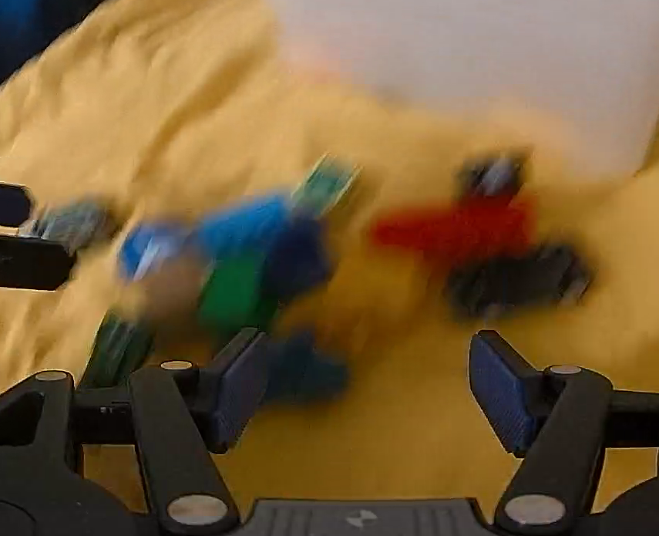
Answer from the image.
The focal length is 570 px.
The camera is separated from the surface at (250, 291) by 23.7 centimetres.
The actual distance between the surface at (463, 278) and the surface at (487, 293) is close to 1.3 centimetres.
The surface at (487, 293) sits 23.7 centimetres from the camera.
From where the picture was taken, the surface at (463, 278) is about 24.4 centimetres away.
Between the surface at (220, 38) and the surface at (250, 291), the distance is 24.4 centimetres.
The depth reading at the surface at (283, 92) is 35.6 centimetres.
